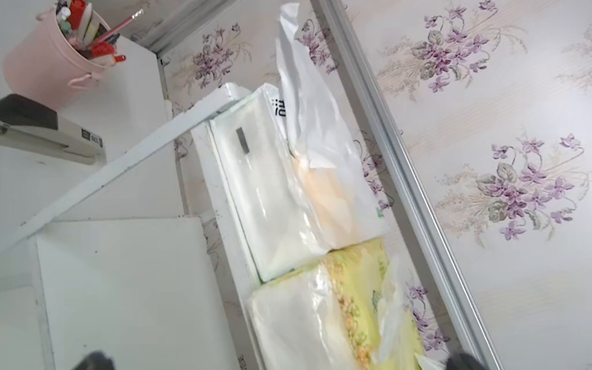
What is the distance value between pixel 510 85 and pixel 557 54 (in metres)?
0.06

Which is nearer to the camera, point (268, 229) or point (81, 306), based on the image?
point (268, 229)

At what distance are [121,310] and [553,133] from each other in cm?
53.1

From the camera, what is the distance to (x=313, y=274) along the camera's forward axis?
192 mm

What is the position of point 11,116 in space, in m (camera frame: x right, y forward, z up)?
(-0.328, 0.425, 0.074)

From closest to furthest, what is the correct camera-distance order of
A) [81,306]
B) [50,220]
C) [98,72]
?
[50,220] → [81,306] → [98,72]

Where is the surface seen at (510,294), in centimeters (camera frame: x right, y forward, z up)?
(26.2, 51.3, -12.3)

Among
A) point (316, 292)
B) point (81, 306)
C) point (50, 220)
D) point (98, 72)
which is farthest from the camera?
point (98, 72)

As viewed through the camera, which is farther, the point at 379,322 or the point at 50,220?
the point at 50,220

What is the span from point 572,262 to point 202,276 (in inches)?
16.98

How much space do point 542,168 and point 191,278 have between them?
447mm

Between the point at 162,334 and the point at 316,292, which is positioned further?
the point at 162,334

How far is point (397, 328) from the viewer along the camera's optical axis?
241mm

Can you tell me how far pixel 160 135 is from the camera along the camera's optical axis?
23.8 cm

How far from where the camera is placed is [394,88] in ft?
2.00

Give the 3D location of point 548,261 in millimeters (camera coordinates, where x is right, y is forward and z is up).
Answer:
(302, 502, -83)

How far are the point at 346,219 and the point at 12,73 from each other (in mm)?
508

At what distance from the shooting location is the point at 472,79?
562 mm

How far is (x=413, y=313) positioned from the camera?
1.847 ft

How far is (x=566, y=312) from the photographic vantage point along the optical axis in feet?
1.60

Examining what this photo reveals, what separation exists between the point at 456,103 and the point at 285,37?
1.438 feet

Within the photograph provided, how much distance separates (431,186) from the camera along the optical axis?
0.57 metres

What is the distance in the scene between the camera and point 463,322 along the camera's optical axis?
19.45 inches
